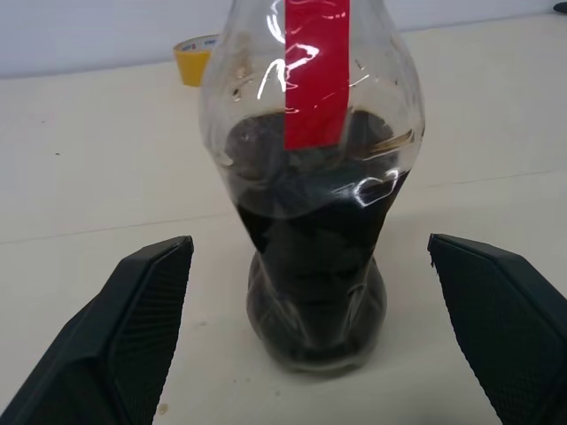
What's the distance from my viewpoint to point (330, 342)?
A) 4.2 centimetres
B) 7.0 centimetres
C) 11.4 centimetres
C)
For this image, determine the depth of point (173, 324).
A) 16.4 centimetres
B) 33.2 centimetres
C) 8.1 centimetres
C)
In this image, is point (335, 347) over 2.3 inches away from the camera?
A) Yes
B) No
A)
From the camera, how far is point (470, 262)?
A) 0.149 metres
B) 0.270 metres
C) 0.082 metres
C)
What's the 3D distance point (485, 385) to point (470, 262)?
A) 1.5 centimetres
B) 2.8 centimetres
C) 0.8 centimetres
B)
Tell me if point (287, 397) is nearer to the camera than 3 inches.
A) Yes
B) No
B)
